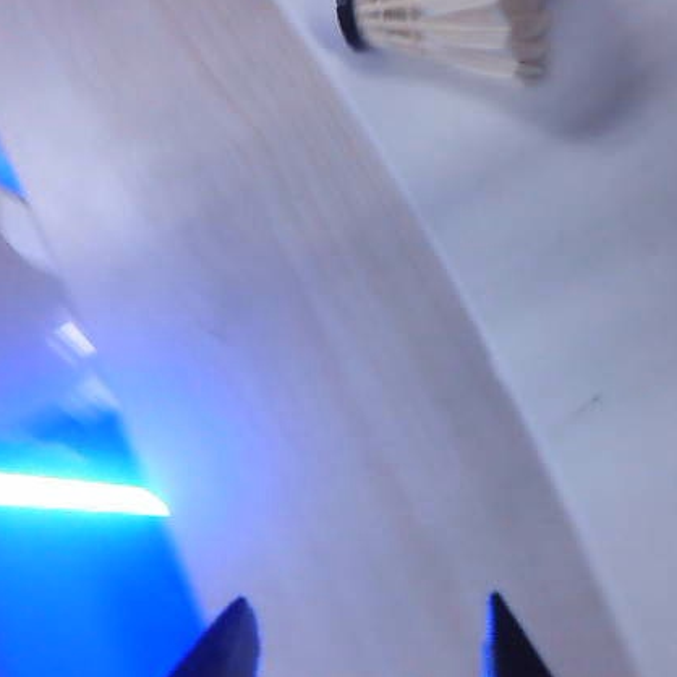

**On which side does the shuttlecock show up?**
right

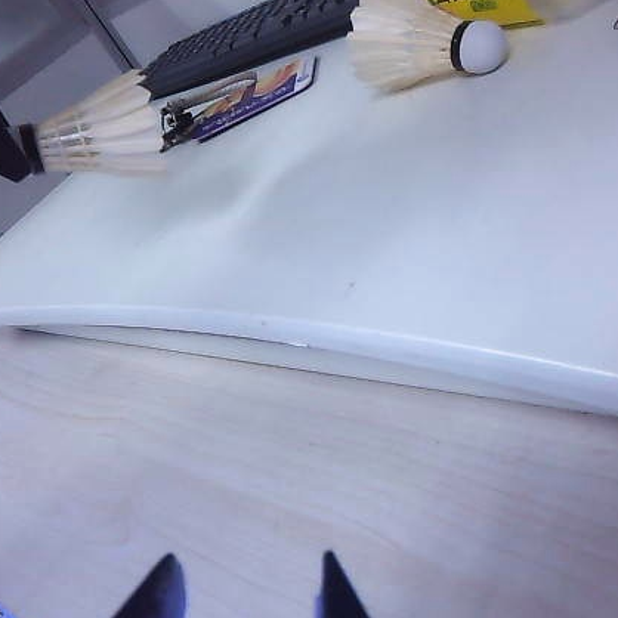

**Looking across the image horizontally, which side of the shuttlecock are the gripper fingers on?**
left

